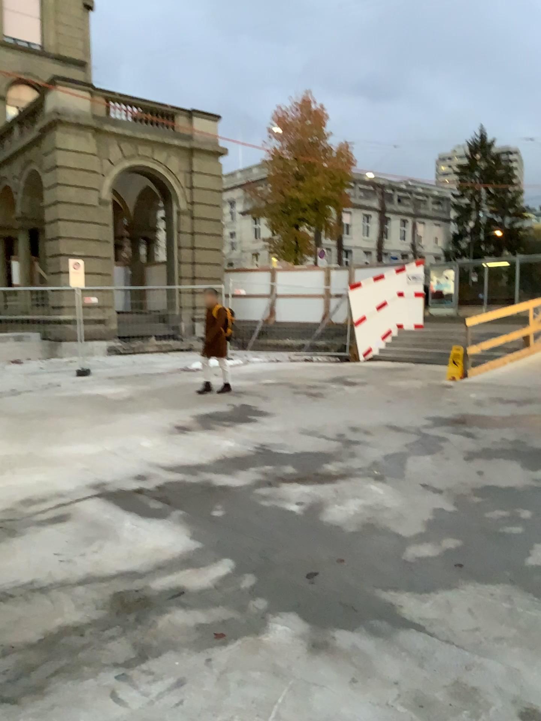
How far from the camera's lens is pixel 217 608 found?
9.66 feet

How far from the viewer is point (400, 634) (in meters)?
2.67

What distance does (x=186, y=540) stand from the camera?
381cm

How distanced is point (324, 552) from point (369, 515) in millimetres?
701

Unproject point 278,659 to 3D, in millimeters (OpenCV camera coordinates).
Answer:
(41, 1295, 2529)

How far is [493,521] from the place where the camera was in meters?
3.99

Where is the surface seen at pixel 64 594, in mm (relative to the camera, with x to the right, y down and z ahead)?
(-1074, 1269, 3143)

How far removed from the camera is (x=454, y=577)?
3195mm

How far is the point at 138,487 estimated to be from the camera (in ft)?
16.2

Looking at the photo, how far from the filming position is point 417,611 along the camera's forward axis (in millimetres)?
2854

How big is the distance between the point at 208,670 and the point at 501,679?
1.17 m

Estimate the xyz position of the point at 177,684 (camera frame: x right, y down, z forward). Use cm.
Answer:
(-37, 132, 239)

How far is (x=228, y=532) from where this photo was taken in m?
3.93

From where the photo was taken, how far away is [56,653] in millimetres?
2617
